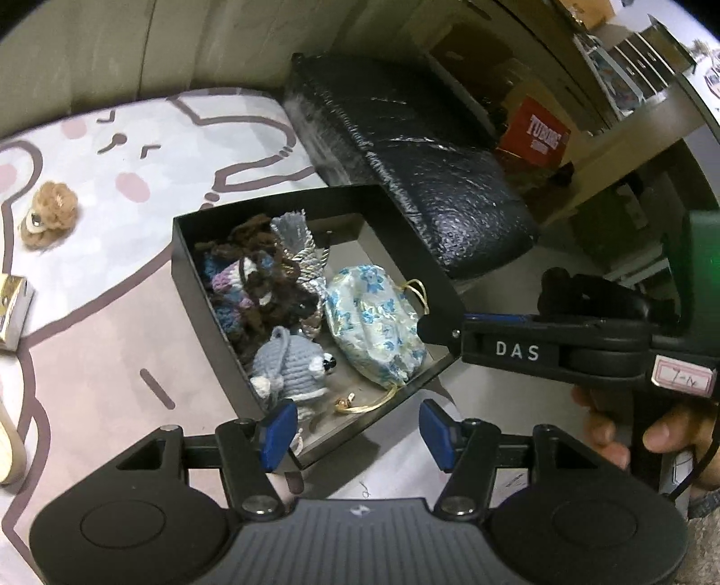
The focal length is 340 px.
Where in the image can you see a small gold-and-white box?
(14, 315)

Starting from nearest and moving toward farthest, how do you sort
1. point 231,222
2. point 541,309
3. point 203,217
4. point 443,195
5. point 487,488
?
1. point 487,488
2. point 203,217
3. point 231,222
4. point 443,195
5. point 541,309

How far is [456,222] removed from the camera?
1.057 feet

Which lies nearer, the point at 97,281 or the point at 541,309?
the point at 97,281

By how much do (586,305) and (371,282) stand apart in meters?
0.74

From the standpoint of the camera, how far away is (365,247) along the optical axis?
344mm

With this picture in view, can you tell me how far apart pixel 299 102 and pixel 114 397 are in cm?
37.6

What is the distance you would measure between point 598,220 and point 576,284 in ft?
2.56

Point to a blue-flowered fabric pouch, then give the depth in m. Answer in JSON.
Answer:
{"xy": [373, 324], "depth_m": 0.265}

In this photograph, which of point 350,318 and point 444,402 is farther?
point 444,402

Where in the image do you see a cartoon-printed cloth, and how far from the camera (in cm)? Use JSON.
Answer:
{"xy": [112, 315], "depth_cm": 20.2}

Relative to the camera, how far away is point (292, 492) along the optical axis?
21.7 centimetres

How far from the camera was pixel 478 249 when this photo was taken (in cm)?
32.9

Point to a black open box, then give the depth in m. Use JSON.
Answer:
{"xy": [189, 269], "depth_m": 0.185}

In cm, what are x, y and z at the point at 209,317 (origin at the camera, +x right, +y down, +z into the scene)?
(-8.7, -0.6, 18.3)

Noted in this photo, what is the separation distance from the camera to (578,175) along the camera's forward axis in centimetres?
69.6

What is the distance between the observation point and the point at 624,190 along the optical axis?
1046mm

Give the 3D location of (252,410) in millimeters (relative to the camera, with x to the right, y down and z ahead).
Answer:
(-61, 48, 184)

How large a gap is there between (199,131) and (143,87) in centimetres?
11.6

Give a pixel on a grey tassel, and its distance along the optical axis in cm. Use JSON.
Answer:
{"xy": [293, 234], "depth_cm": 24.6}

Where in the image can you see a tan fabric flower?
(49, 216)

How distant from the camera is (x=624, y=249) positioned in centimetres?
115.0

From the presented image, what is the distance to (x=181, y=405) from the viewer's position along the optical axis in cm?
20.7
